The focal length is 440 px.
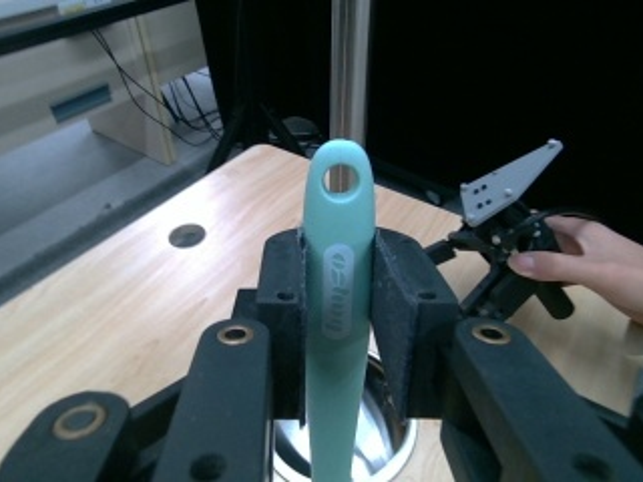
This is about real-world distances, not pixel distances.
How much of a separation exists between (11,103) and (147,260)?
1.093 m

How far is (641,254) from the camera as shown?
14.53 inches

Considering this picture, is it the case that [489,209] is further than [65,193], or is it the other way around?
[65,193]

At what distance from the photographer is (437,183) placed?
151.7 cm

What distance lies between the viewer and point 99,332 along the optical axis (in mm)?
458

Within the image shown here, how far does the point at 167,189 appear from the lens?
169.6 cm

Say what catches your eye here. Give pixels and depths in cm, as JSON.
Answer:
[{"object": "handle", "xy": [340, 264], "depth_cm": 10.6}]

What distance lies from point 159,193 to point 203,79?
0.788 meters

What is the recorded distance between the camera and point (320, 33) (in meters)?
1.570

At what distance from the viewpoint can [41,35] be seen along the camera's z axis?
3.072 feet

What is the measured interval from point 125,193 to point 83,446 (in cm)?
180.3

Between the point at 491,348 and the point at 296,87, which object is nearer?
the point at 491,348

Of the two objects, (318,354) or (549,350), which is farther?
(549,350)

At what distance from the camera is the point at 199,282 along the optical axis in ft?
1.694

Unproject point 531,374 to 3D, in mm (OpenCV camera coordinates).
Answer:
(29, 19, 63)

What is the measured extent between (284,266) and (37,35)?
1.150m

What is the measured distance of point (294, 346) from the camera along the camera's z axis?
7.9 centimetres

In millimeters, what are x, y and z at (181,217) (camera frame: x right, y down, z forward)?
(-200, -33, 609)
